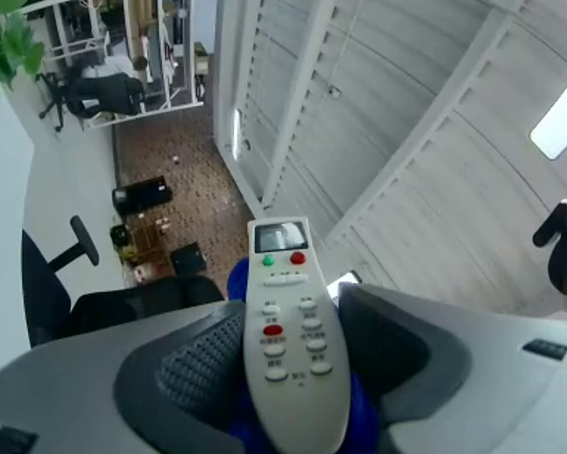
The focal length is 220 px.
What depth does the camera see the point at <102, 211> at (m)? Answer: About 2.801 m.
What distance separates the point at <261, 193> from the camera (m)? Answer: Estimated at 4.777 m.
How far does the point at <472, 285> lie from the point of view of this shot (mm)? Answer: Somewhere near 1693 mm.
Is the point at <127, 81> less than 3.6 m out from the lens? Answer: yes
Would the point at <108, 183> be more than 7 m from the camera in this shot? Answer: no
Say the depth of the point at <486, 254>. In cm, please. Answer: That's 147.4 cm.
